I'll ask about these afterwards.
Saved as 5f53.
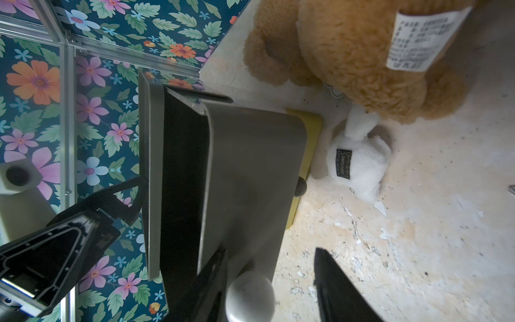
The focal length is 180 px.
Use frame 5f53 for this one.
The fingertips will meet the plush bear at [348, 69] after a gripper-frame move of 5.1 cm right, 8.3 cm up and 6.2 cm forward.
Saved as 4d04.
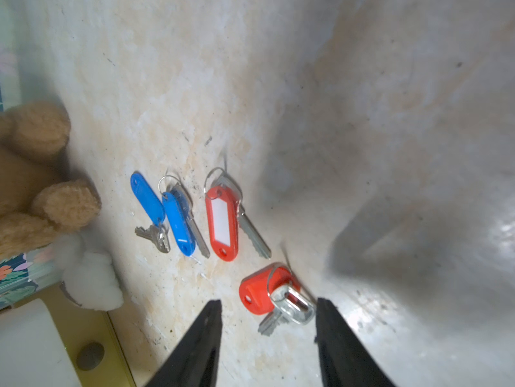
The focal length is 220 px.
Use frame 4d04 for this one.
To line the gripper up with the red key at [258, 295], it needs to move 0.3 cm left.
